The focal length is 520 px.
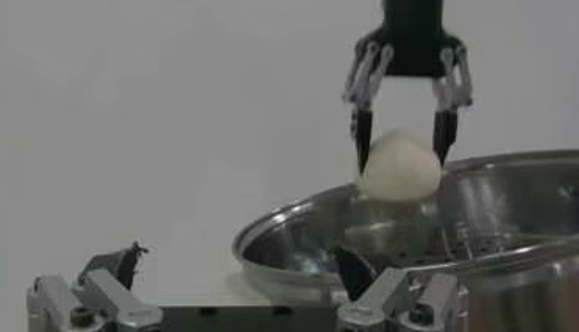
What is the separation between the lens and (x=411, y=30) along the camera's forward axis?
1.365 ft

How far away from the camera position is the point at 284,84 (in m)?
0.720

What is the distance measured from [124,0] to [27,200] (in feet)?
0.996

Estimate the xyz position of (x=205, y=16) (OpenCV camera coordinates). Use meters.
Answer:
(-0.116, -0.206, 0.687)

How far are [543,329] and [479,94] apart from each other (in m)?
0.564

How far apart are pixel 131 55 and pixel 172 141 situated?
5.11 inches

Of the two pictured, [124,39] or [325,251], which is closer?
[325,251]

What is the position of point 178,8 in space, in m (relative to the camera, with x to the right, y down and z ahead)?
(-0.152, -0.215, 0.678)

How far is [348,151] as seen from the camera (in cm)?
74.7

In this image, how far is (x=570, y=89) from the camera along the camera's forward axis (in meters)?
0.805

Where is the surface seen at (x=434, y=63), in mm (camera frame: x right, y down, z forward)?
(113, -82, 426)

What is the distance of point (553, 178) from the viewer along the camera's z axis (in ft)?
1.527

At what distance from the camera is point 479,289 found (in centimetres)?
26.2

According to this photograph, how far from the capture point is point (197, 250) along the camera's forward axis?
0.716 metres

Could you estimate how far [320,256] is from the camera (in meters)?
0.486

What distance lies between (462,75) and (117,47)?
0.447 meters

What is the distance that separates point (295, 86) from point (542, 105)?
362mm

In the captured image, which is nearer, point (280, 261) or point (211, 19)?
point (280, 261)

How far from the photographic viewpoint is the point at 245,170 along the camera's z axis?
720mm

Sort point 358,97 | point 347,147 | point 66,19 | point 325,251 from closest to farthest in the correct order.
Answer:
point 358,97 → point 325,251 → point 66,19 → point 347,147

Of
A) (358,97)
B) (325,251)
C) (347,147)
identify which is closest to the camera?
(358,97)

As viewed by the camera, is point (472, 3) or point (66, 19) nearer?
point (66, 19)

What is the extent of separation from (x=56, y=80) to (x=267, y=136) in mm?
299
